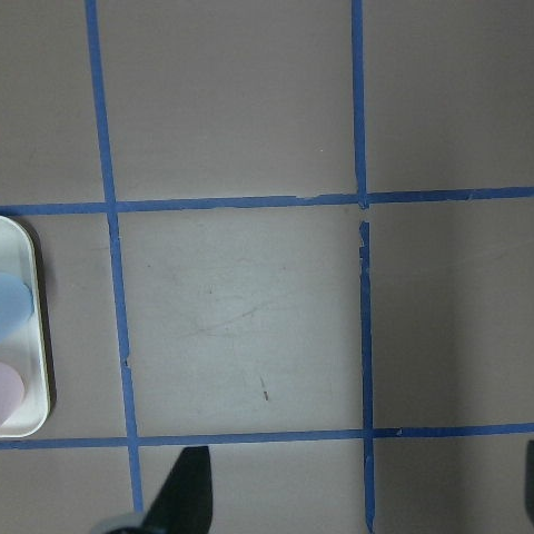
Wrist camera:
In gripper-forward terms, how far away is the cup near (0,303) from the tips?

11.9 in

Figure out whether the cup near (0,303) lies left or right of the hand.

Left

